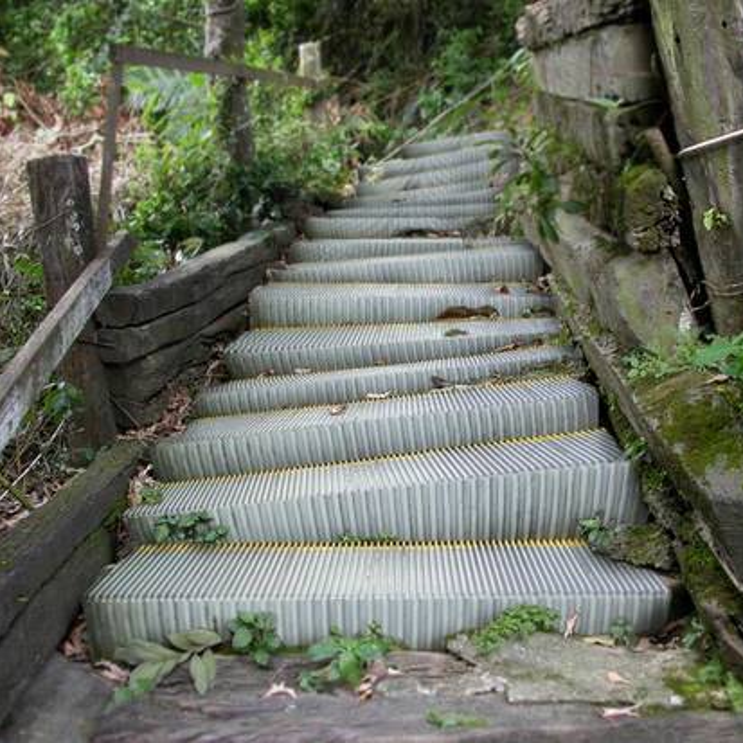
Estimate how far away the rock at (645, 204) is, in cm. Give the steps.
Edge pixels: (649, 164), (649, 254)
Real size ≈ 35.0 cm
Size in pixels = 254 - 164 = 90 px
Focal length ≈ 960 px
Distance from the camera = focal length × real size / size in pixels = 960 × 35.0 / 90 = 373.3 cm
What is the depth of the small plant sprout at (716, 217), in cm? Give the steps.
Edge pixels: (701, 221), (730, 221)
Real size ≈ 9.8 cm
Size in pixels = 730 - 701 = 29 px
Distance from the camera = focal length × real size / size in pixels = 960 × 9.8 / 29 = 324.4 cm
